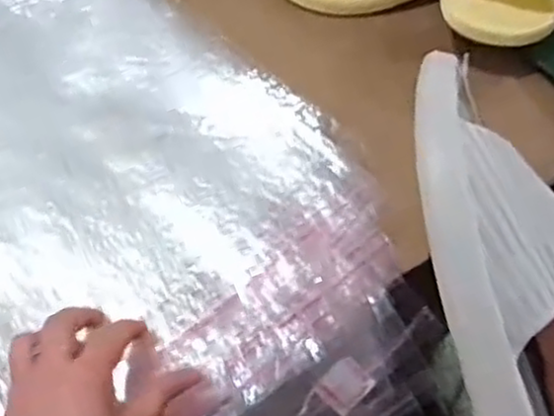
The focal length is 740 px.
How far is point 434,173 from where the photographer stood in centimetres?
33.8

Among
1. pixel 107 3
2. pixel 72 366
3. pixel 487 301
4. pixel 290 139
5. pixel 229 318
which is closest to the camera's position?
pixel 487 301

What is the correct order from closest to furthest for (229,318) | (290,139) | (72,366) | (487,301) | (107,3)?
(487,301) → (72,366) → (229,318) → (290,139) → (107,3)

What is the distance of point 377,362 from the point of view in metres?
0.52

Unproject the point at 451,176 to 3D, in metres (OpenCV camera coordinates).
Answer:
(0.075, -0.013, 0.337)

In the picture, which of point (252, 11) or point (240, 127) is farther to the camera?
point (252, 11)

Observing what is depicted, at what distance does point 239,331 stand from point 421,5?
1.099ft

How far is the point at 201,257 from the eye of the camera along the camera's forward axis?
0.53m

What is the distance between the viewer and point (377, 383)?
1.708 ft

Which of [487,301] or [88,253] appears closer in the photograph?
[487,301]

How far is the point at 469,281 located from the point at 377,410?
21.6 cm

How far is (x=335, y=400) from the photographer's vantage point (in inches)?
20.06

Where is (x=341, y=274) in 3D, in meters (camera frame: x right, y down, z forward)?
(0.044, 0.048, 0.535)

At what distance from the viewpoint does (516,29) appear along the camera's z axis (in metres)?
0.65

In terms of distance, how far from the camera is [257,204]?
55.1 cm

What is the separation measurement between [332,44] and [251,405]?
31.5 cm

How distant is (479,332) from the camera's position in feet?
1.08

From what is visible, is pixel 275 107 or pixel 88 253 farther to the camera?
pixel 275 107

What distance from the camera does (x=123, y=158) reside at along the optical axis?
1.894 ft

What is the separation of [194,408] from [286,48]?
32.4 cm

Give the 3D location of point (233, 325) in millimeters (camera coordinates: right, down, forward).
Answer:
(-31, 81, 508)

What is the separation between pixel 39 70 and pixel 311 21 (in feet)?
0.79

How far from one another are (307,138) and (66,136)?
0.19 meters
